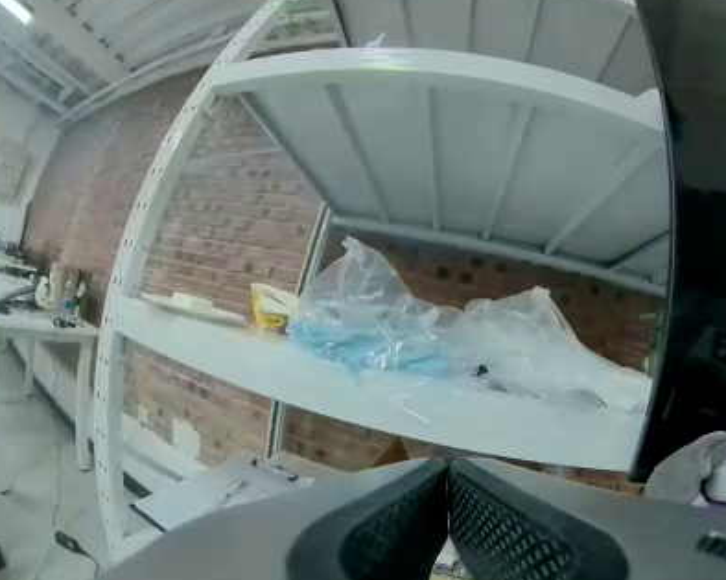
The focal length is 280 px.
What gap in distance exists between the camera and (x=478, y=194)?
2.041 feet

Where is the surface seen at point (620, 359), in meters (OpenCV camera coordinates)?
(0.870, 0.231, 0.669)

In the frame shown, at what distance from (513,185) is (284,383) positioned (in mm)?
570

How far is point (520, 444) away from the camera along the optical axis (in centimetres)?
19.3

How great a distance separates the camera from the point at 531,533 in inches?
1.80

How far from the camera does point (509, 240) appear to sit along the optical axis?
79.5 cm

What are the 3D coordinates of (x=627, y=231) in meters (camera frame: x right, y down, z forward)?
(0.633, -0.171, 0.484)

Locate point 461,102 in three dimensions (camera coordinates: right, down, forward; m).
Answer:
(0.136, -0.302, 0.382)

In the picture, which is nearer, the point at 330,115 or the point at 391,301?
the point at 391,301

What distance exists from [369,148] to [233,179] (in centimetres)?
97.8

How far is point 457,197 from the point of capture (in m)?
0.67

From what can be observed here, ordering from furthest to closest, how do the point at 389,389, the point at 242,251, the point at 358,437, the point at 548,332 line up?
1. the point at 242,251
2. the point at 358,437
3. the point at 548,332
4. the point at 389,389

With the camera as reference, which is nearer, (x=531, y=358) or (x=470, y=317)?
(x=531, y=358)

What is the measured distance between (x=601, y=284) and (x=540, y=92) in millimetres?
799

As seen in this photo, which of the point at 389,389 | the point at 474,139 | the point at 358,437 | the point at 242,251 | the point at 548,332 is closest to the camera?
the point at 389,389

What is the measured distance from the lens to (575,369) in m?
0.28

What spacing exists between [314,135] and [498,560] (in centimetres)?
70.7

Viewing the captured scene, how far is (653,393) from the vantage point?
0.413 ft

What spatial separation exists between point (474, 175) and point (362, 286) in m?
0.45

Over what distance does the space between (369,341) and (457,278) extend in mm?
720

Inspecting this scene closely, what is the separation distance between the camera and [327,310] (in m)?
0.27

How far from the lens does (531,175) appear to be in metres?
0.47

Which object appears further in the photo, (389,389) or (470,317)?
(470,317)
